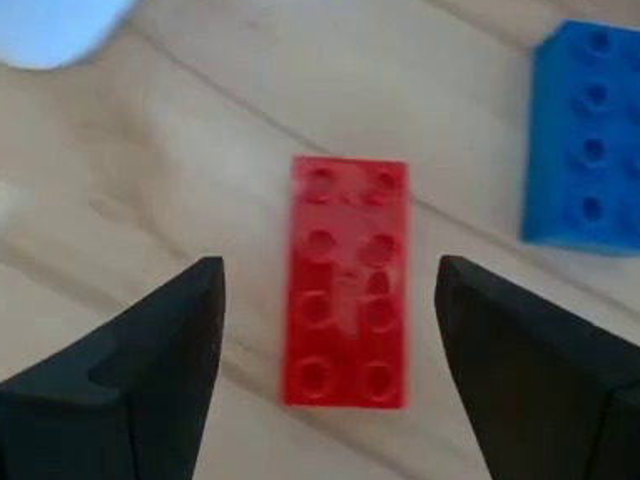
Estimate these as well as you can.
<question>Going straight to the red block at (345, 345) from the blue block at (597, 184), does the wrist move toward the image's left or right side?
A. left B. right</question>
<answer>A</answer>
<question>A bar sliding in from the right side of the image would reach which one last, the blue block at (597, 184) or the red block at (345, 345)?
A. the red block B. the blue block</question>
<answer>A</answer>
